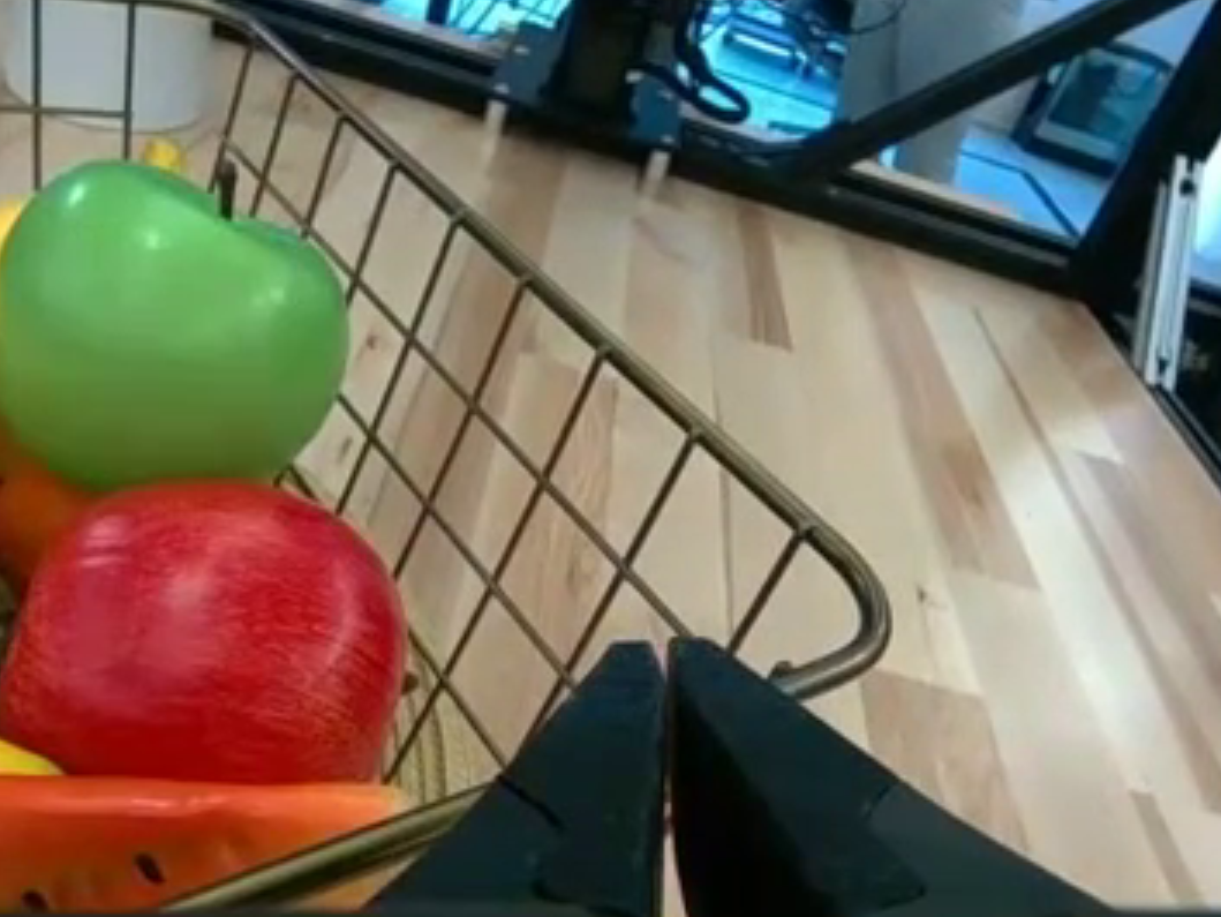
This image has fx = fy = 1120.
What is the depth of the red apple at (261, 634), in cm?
20.9
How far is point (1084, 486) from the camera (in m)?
0.509
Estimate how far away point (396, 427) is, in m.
0.388
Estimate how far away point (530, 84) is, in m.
0.745
